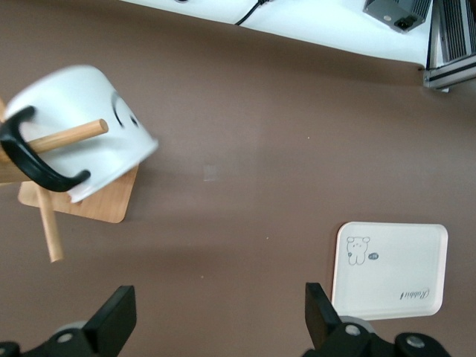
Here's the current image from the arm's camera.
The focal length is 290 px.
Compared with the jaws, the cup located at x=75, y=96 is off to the left.
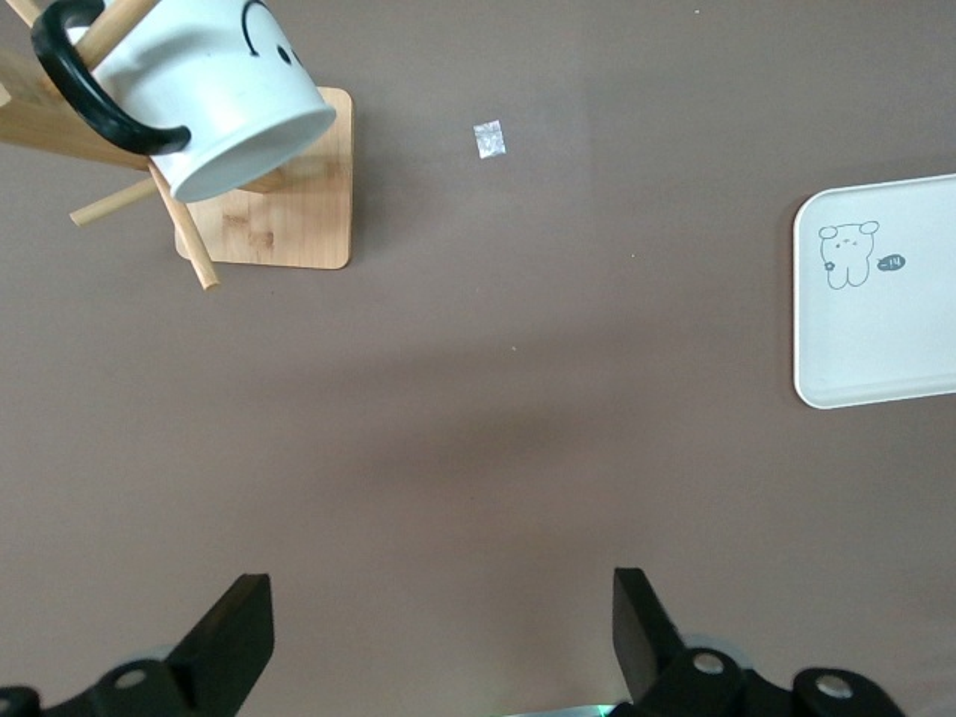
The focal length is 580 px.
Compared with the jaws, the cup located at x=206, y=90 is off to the left.
